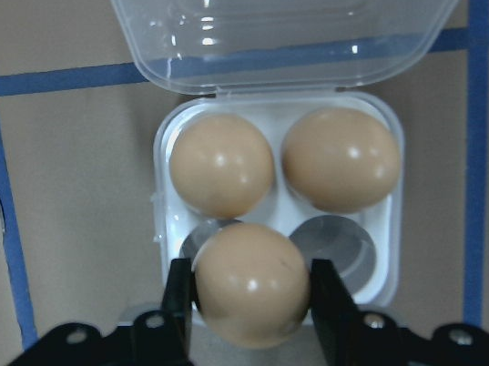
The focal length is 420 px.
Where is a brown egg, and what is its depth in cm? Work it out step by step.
Position in the image: (253, 284)
Edges: (245, 223), (261, 348)
Apparent span = √((261 − 245)² + (348 − 223)²) = 126 px
Real span ≈ 4.2 cm
Depth = focal length × real span / apparent span = 420 × 4.2 / 126 = 14.0 cm
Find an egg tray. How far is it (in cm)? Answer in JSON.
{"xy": [273, 113], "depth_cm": 17.7}
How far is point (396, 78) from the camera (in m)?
0.200
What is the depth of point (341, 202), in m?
0.157
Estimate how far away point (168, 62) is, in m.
0.204
